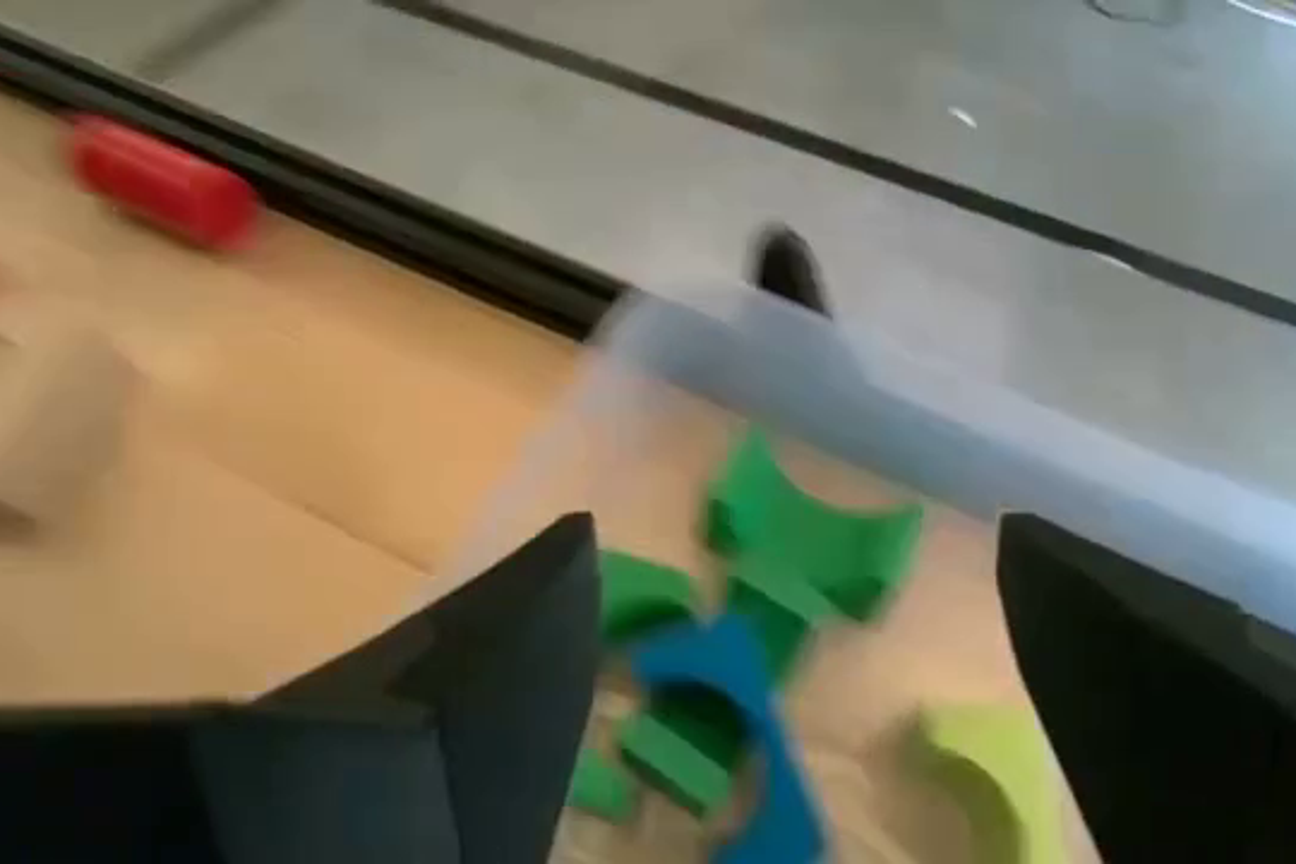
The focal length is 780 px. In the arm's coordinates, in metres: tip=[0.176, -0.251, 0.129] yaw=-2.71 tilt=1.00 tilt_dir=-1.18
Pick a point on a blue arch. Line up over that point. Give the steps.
Blue arch: pixel (726, 692)
Going straight down, the gripper lands at: (736, 768)
Gap right in the image ≈ -0.004 m
Gap up in the image ≈ 0.015 m
Image right, in the arm's axes = (cos(yaw), sin(yaw)) = (cos(-2.71), sin(-2.71)) = (-0.908, -0.418)
Image up, in the arm's axes = (-sin(yaw), cos(yaw)) = (0.418, -0.908)
Move = gap right × image right + gap up × image up = -0.004 × (-0.908, -0.418) + 0.015 × (0.418, -0.908) = (0.010, -0.012) m
New position = tip + move = (0.176, -0.251) + (0.010, -0.012) = (0.186, -0.263) m
Distance to move = √(0.010² + (-0.012)²) = 0.016 m
Lined up to begin with (within 0.02 m)? 0.016 < 0.02, so yes
